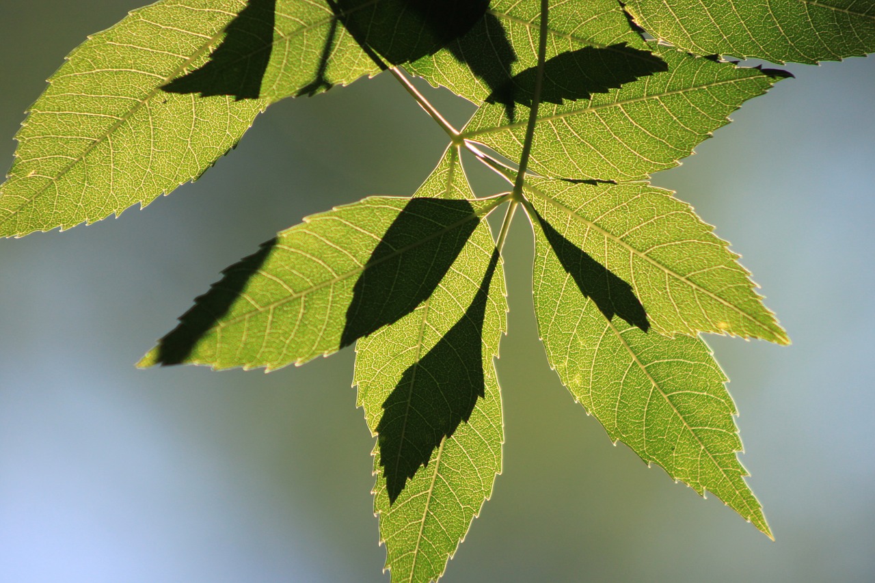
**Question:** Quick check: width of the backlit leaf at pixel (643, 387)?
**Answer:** Around 2.4 cm, I'd say.

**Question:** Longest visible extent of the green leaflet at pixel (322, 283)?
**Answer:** 6.5 cm or so.

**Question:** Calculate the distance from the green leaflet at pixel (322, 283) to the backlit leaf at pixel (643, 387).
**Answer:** I get 6.7 cm.

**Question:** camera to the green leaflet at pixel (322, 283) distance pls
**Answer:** 16.0 cm from the camera.

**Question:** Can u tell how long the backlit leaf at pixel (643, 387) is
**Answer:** around 7.5 cm

